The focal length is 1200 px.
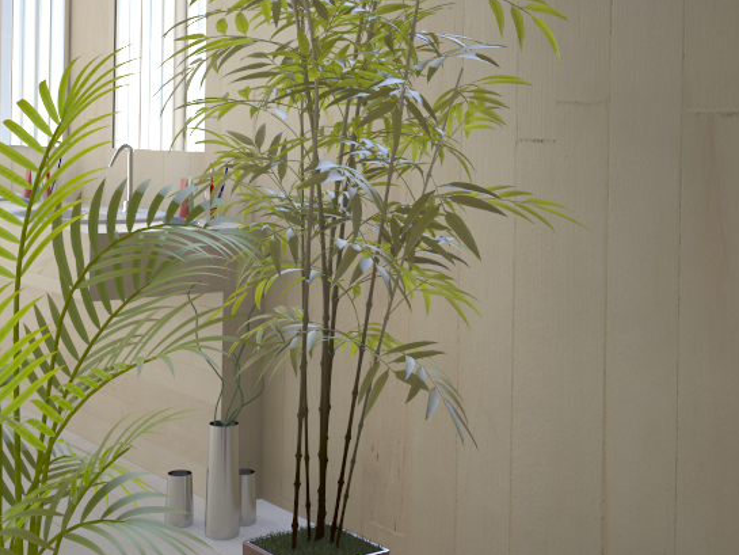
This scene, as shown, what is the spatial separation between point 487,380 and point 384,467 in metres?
0.46

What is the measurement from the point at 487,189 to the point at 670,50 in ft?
1.51

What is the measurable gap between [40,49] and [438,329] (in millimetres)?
2516

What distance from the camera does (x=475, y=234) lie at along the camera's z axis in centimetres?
272

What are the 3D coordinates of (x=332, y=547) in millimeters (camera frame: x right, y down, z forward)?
(-67, 495, 2294)

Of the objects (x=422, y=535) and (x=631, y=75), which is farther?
(x=422, y=535)

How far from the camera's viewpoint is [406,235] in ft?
7.07

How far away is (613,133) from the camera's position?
7.80 ft

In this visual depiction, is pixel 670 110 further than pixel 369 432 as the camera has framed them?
No

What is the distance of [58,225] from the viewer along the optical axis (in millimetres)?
1934

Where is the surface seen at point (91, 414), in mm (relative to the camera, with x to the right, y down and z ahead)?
(-929, 452, 4102)

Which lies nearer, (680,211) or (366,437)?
(680,211)

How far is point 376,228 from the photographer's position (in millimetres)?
2422

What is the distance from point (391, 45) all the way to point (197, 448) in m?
1.86

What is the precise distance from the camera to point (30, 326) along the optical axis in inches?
178

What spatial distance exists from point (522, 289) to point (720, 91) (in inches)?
25.8

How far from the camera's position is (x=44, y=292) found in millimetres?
4395

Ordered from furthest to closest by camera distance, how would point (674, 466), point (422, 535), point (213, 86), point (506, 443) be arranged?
point (213, 86), point (422, 535), point (506, 443), point (674, 466)

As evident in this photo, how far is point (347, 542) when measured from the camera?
2341 mm

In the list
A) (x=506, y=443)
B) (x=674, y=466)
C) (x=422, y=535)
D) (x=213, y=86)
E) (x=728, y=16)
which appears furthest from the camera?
(x=213, y=86)

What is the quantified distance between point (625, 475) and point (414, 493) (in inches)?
26.8

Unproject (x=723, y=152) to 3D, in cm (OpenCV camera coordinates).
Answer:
(65, -23, 217)

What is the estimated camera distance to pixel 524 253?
2.60 metres
